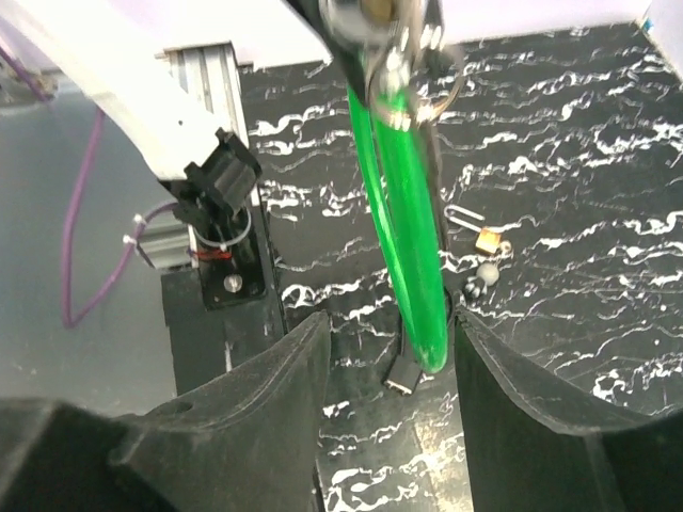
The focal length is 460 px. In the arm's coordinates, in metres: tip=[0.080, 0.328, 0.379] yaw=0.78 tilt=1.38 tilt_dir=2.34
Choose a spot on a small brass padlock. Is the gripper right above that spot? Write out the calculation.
Small brass padlock: at (488, 244)
Where the gripper would land: (360, 454)
Offset right in the image ≈ 0.151 m
Offset up in the image ≈ 0.241 m
Image right, in the arm's axes = (cos(yaw), sin(yaw)) = (cos(0.78), sin(0.78)) = (0.711, 0.703)
Image up, in the arm's axes = (-sin(yaw), cos(yaw)) = (-0.703, 0.711)
Move = offset right · image right + offset up · image up = 0.151 · (0.711, 0.703) + 0.241 · (-0.703, 0.711) = (-0.062, 0.278) m
Target = tip + move = (0.080, 0.328) + (-0.062, 0.278) = (0.018, 0.606) m
Distance to move = √((-0.062)² + 0.278²) = 0.285 m
Lined up (within 0.02 m)? 0.285 ≥ 0.02, so no
